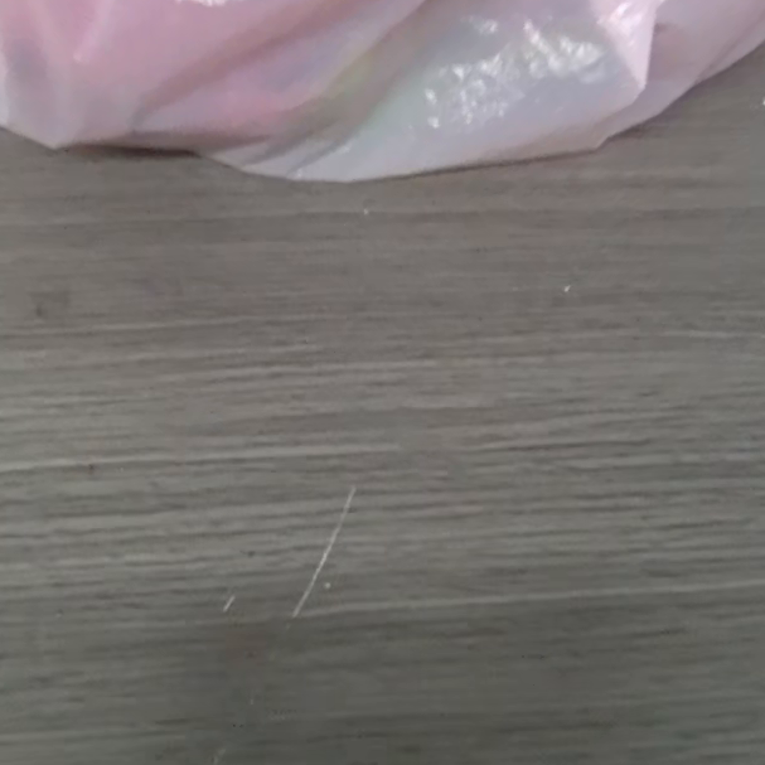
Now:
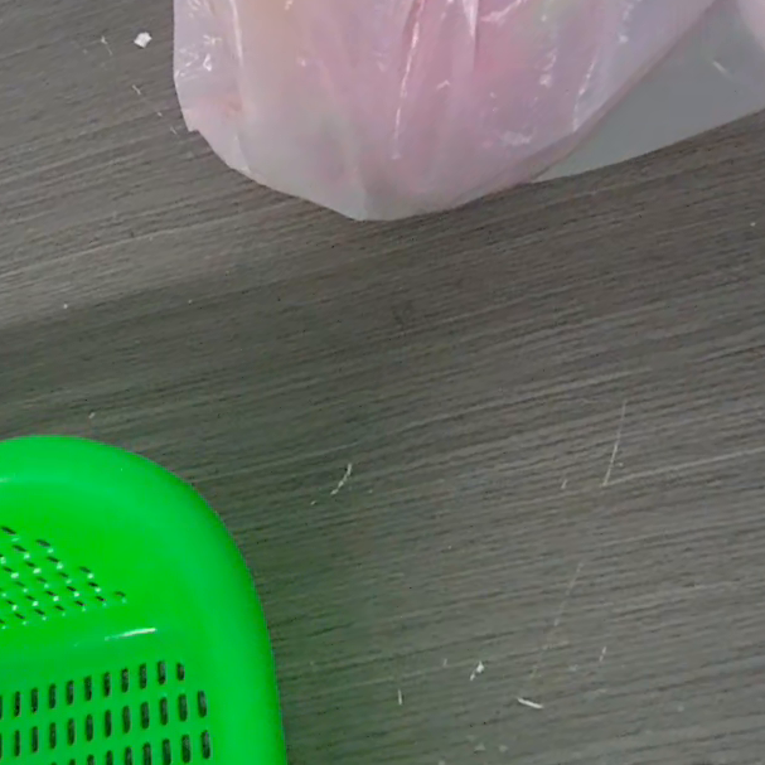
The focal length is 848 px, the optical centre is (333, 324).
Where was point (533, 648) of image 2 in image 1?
out of view
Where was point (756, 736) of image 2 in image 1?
out of view
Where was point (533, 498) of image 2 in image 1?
[170, 619]
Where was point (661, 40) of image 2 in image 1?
out of view
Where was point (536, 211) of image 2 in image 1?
[283, 215]
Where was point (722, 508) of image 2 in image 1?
[476, 684]
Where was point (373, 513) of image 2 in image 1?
out of view
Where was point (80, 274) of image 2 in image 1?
out of view
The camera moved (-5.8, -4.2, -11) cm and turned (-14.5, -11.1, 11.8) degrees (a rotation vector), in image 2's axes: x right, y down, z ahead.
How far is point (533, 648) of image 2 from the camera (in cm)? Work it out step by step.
Same point in image 1: out of view, so can't triangulate
Depth ≈ 26.6 cm
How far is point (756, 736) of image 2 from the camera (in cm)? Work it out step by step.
Same point in image 1: out of view, so can't triangulate
Depth ≈ 24.5 cm
